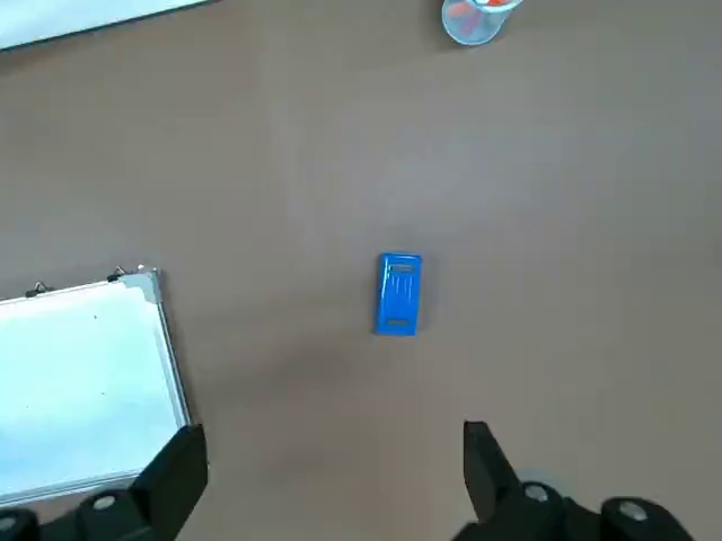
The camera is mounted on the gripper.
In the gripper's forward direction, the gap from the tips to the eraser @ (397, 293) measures 413 millimeters.
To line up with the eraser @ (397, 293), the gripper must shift right.
